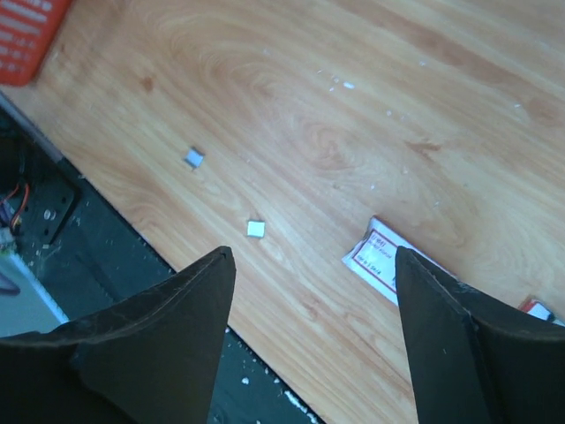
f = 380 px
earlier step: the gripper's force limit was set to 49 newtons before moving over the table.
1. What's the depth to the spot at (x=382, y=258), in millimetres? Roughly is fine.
Estimated at 253mm.
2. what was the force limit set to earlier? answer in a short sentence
the force limit was set to 49 newtons.
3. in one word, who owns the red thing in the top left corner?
unknown
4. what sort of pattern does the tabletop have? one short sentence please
it has a wood grain pattern with a few darker knots.
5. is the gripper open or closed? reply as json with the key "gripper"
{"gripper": "open"}
